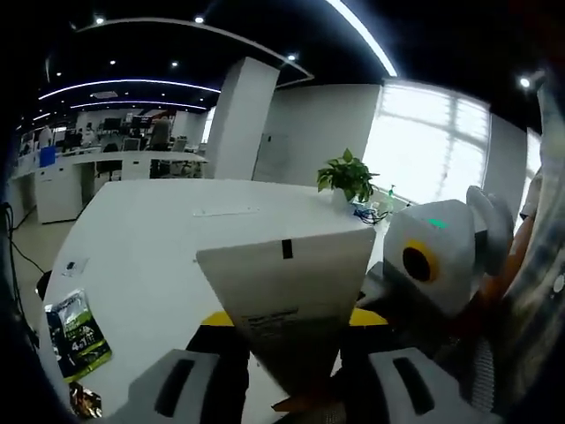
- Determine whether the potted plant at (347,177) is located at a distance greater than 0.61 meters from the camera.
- yes
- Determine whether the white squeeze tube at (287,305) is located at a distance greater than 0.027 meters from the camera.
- yes
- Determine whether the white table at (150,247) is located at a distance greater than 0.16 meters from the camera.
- yes
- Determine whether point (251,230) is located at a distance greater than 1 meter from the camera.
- no
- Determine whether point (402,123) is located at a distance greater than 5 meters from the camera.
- no
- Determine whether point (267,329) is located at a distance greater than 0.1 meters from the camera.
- no
